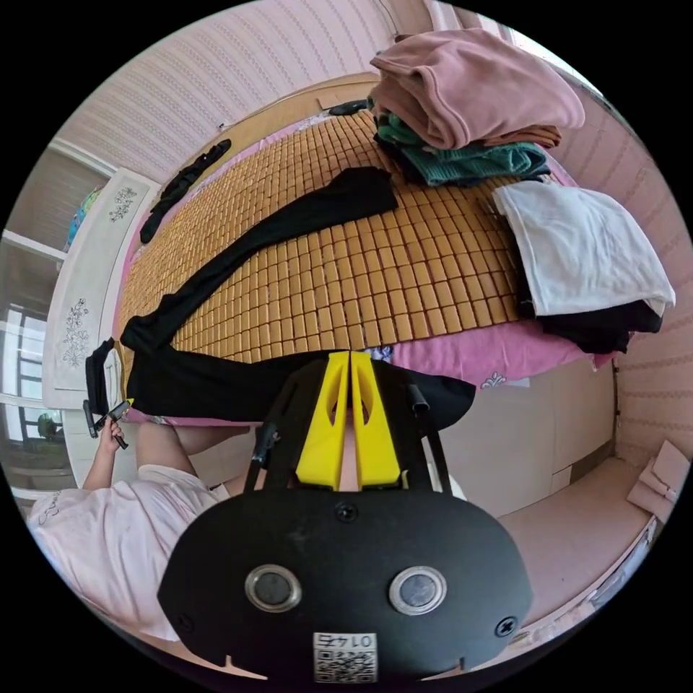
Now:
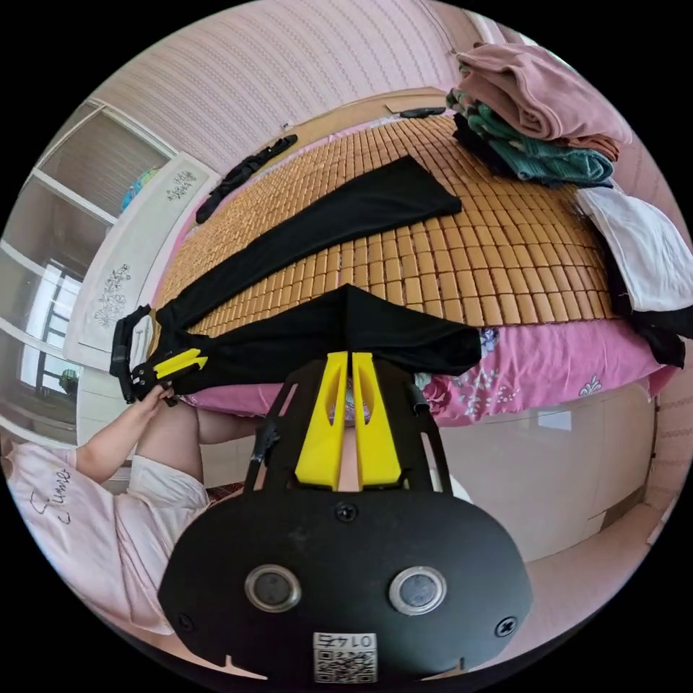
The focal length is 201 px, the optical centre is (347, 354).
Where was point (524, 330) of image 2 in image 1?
[417, 344]
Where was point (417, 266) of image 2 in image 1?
[327, 296]
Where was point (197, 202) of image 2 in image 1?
[139, 219]
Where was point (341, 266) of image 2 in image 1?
[268, 299]
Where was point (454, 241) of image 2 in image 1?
[359, 268]
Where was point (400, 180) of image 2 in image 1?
[317, 202]
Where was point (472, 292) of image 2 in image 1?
[371, 316]
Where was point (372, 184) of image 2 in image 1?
[293, 207]
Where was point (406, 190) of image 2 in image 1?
[320, 214]
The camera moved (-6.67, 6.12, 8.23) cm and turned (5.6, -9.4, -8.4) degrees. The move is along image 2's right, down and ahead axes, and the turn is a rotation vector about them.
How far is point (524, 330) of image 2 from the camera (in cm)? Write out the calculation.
In image 1: (417, 344)
Lens distortion: too large to triangulate
Estimated depth ≈ 19.1 cm
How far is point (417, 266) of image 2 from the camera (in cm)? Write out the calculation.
In image 1: (327, 296)
Lens distortion: too large to triangulate
Estimated depth ≈ 26.8 cm
